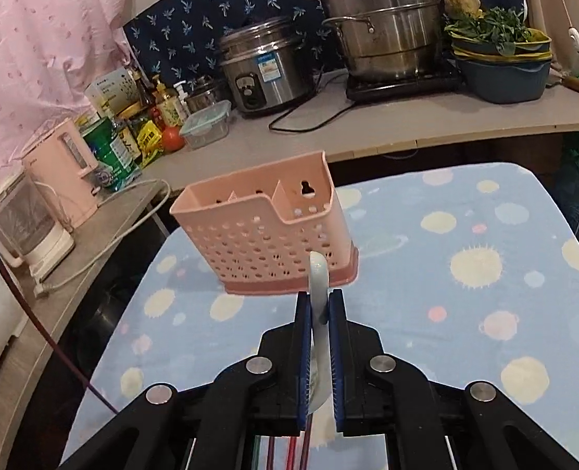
Tell me the distance from the viewpoint to the white ceramic spoon at (318,289). In mm, please. No need to be exact. Number only. 119
Tell me the distance from the viewpoint to the point at (49,238). In mm, please. No need to be exact. Number only. 592
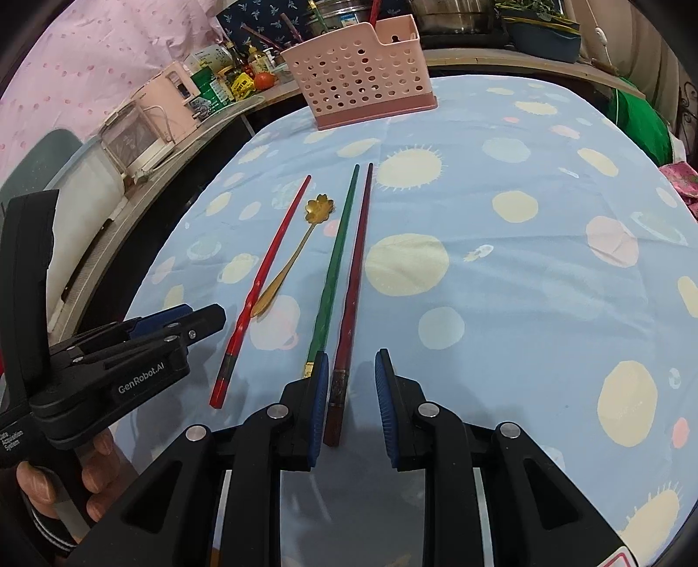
Tell me the distance from the viewpoint to the green chopstick at (336,257). In mm, please. No need to be exact. Number only. 188
Tell me the distance from the viewpoint to the gold flower-bowl spoon at (297,253). In mm, please. No need to be exact. Number only. 206
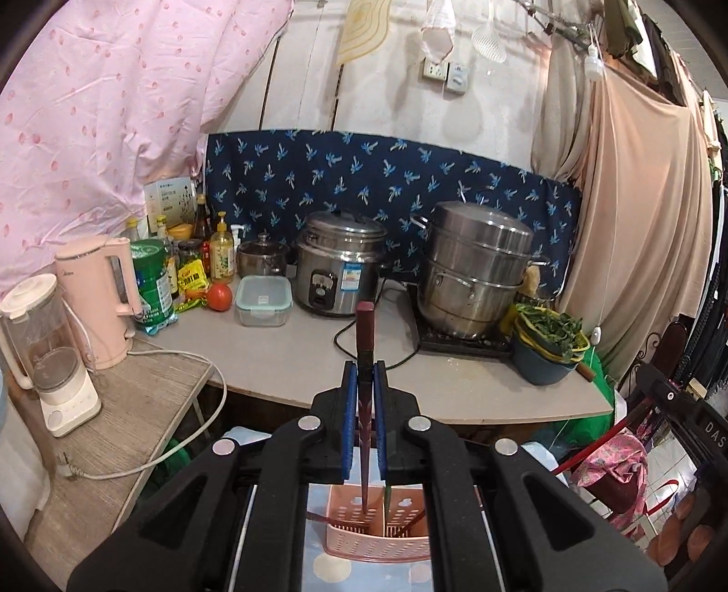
Tell me the distance from the viewpoint to the grey counter at (296,360). In mm, please. No need to be exact. Number only. 591
Tell me the distance from the viewpoint to the wooden counter at (137,410). In mm, please. No need to be exact. Number only. 325
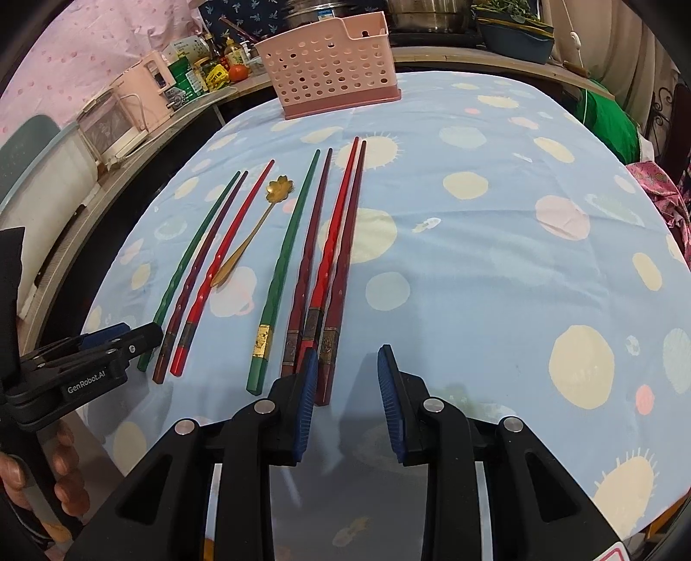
Tell me the distance from the viewpoint to the spoon at (255,228). In mm, please. No need to be exact. Number only. 208
Tell me the distance from the viewpoint to the point at (172,134). In mm, please. No need to be exact. Number only. 402
